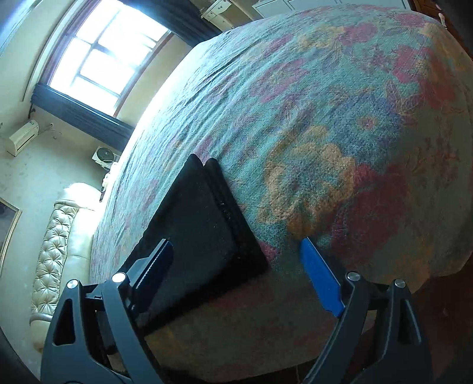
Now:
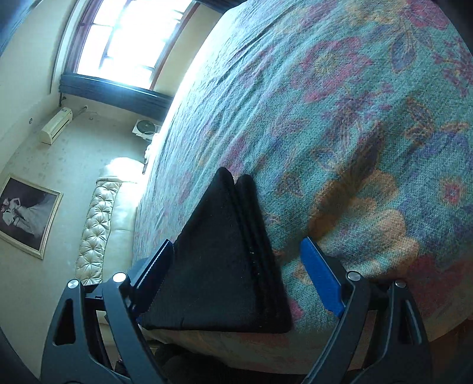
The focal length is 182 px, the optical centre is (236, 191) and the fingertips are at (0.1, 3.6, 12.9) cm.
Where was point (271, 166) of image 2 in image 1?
[234, 148]
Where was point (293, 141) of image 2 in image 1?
[251, 127]
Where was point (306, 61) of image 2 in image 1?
[262, 78]
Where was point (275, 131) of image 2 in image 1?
[237, 125]
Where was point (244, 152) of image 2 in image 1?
[211, 146]
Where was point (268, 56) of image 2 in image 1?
[233, 78]
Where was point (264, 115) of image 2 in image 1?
[228, 117]
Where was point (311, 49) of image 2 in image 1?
[267, 70]
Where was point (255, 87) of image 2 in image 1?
[220, 102]
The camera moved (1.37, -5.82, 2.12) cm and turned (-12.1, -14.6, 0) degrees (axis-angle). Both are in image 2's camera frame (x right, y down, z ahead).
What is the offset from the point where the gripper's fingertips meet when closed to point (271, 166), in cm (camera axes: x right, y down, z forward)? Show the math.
Same point in image 1: (234, 148)
Lens distortion: small
Without the rotation = (234, 148) rotated by (12.1, 14.6, 0) degrees = (283, 102)
Shift in y = 102 - 166 = -64 px
Pixels from centre = 102 - 191 = -89 px
Depth = (focal length × move down - pixels from centre × move ahead) / shift = (182 × (-5.82) - (-89) × 2.12) / (-64) = (-1059.24 - (-188.68)) / (-64) = -870.56 / (-64) = 13.6 cm
Right of the camera = (x - centre x) × depth / focal length = (271 - 236) × 13.6 / 182 = 2.6 cm
Down from the camera = (y - centre y) × depth / focal length = (166 - 191) × 13.6 / 182 = -1.9 cm
Offset = (right, down, depth) - fingertips = (2.6, -1.9, 13.6) - (0.1, 3.6, 12.9) = (2.5, -5.5, 0.7) cm
Between the fingers? no
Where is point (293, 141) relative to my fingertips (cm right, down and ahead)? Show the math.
Same point in image 1: (251, 127)
Lens distortion: small
Without the rotation = (251, 127) rotated by (12.1, 14.6, 0) degrees = (304, 74)
Shift in y = 74 - 141 = -67 px
Pixels from centre = 74 - 191 = -117 px
Depth = (focal length × move down - pixels from centre × move ahead) / shift = (182 × (-5.82) - (-117) × 2.12) / (-67) = (-1059.24 - (-248.04)) / (-67) = -811.2 / (-67) = 12.1 cm
Right of the camera ≈ 4.0 cm
Down from the camera ≈ -3.6 cm
Offset = (right, down, depth) - fingertips = (4.0, -3.6, 12.1) - (0.1, 3.6, 12.9) = (3.9, -7.2, -0.8) cm
Between the fingers? no
